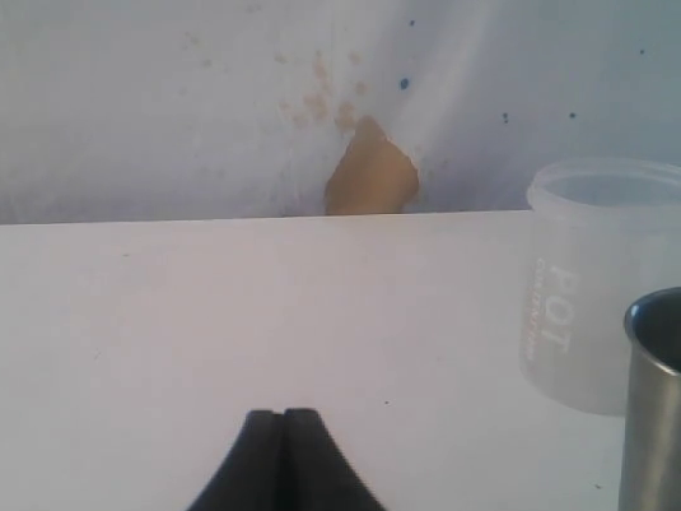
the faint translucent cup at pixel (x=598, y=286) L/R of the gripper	right
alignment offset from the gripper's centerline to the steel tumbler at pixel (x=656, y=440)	6 inches right / 3 inches down
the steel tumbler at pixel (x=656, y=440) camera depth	11 inches
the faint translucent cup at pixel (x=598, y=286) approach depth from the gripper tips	10 inches
